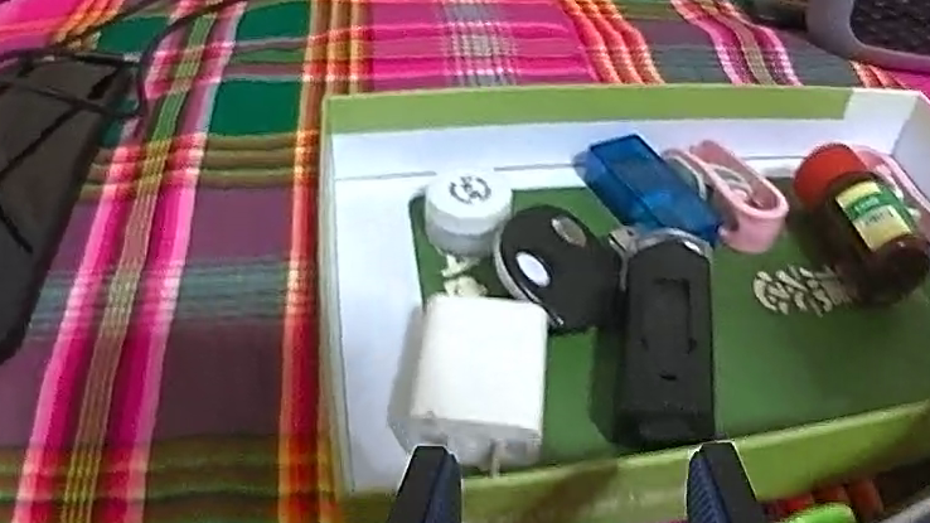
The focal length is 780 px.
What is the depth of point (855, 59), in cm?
38.3
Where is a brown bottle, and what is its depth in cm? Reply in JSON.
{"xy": [866, 226], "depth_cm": 23.9}
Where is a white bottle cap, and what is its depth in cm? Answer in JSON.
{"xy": [466, 203], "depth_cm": 23.5}
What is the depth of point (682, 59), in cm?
36.2
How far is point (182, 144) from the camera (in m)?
0.266
